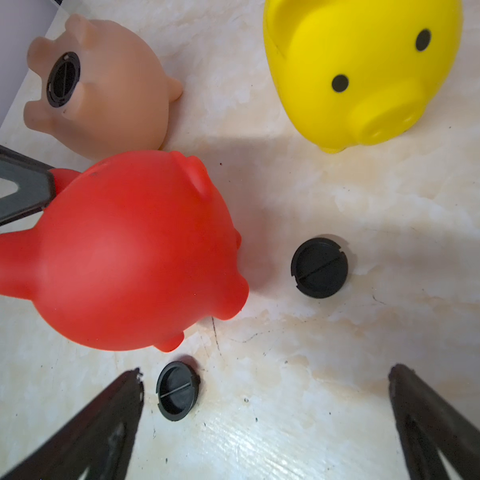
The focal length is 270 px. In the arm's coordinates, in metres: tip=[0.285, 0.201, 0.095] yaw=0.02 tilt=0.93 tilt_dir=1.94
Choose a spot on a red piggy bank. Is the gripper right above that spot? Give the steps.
Red piggy bank: pixel (139, 249)
Where the gripper would land: (323, 370)
Gap right in the picture ≈ -0.053 m
Gap up in the picture ≈ 0.049 m
Picture right, in the arm's axes = (cos(yaw), sin(yaw)) = (cos(0.02), sin(0.02)) = (1.000, 0.020)
Picture up, in the arm's axes = (-sin(yaw), cos(yaw)) = (-0.020, 1.000)
Move = gap right · picture right + gap up · picture up = -0.053 · (1.000, 0.020) + 0.049 · (-0.020, 1.000) = (-0.054, 0.048) m
Goal = tip + move = (0.285, 0.201) + (-0.054, 0.048) = (0.231, 0.249) m
Distance to move = √((-0.054)² + 0.048²) = 0.072 m
Lined up (within 0.02 m)? 0.072 ≥ 0.02, so no
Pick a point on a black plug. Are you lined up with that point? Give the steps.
Black plug: pixel (64, 79)
Where the gripper would land: (323, 370)
Gap right in the picture ≈ -0.172 m
Gap up in the picture ≈ 0.200 m
Picture right, in the arm's axes = (cos(yaw), sin(yaw)) = (cos(0.02), sin(0.02)) = (1.000, 0.020)
Picture up, in the arm's axes = (-sin(yaw), cos(yaw)) = (-0.020, 1.000)
Move = gap right · picture right + gap up · picture up = -0.172 · (1.000, 0.020) + 0.200 · (-0.020, 1.000) = (-0.176, 0.197) m
Goal = tip + move = (0.285, 0.201) + (-0.176, 0.197) = (0.109, 0.398) m
Distance to move = √((-0.176)² + 0.197²) = 0.264 m
Lined up (within 0.02 m)? 0.264 ≥ 0.02, so no
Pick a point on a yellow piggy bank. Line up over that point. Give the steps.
Yellow piggy bank: pixel (361, 63)
Where the gripper would land: (323, 370)
Gap right in the picture ≈ 0.047 m
Gap up in the picture ≈ 0.124 m
Picture right, in the arm's axes = (cos(yaw), sin(yaw)) = (cos(0.02), sin(0.02)) = (1.000, 0.020)
Picture up, in the arm's axes = (-sin(yaw), cos(yaw)) = (-0.020, 1.000)
Move = gap right · picture right + gap up · picture up = 0.047 · (1.000, 0.020) + 0.124 · (-0.020, 1.000) = (0.045, 0.125) m
Goal = tip + move = (0.285, 0.201) + (0.045, 0.125) = (0.330, 0.326) m
Distance to move = √(0.045² + 0.125²) = 0.133 m
Already lined up (within 0.02 m)? 0.133 ≥ 0.02, so no
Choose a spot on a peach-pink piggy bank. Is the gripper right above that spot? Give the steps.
Peach-pink piggy bank: pixel (115, 103)
Where the gripper would land: (323, 370)
Gap right in the picture ≈ -0.135 m
Gap up in the picture ≈ 0.181 m
Picture right, in the arm's axes = (cos(yaw), sin(yaw)) = (cos(0.02), sin(0.02)) = (1.000, 0.020)
Picture up, in the arm's axes = (-sin(yaw), cos(yaw)) = (-0.020, 1.000)
Move = gap right · picture right + gap up · picture up = -0.135 · (1.000, 0.020) + 0.181 · (-0.020, 1.000) = (-0.139, 0.178) m
Goal = tip + move = (0.285, 0.201) + (-0.139, 0.178) = (0.146, 0.379) m
Distance to move = √((-0.139)² + 0.178²) = 0.226 m
Lined up (within 0.02 m)? 0.226 ≥ 0.02, so no
